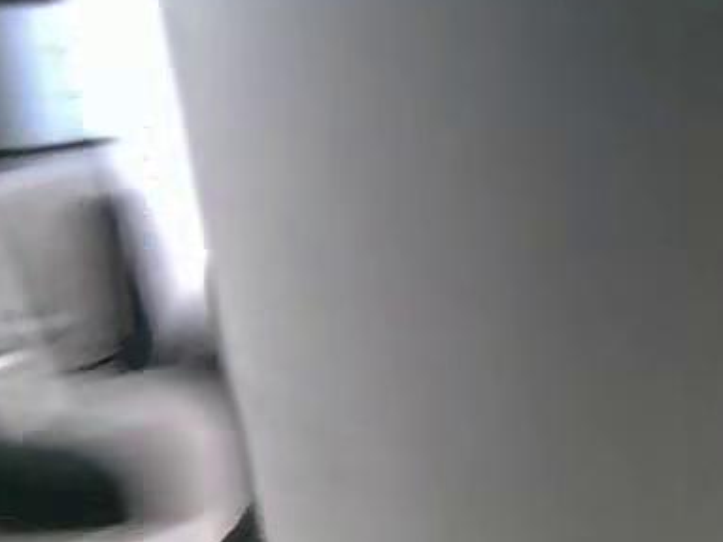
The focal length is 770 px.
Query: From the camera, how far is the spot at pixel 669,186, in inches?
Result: That's 1.3 in.
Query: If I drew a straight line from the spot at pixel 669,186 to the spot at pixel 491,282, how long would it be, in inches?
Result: They're about 0.4 in apart.
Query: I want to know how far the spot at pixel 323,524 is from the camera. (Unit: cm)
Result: It's about 6.0 cm away.
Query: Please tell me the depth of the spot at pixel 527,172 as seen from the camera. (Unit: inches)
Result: Roughly 1.4 in.
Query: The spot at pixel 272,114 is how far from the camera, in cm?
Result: That's 4.0 cm.
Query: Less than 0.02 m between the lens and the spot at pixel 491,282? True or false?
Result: false
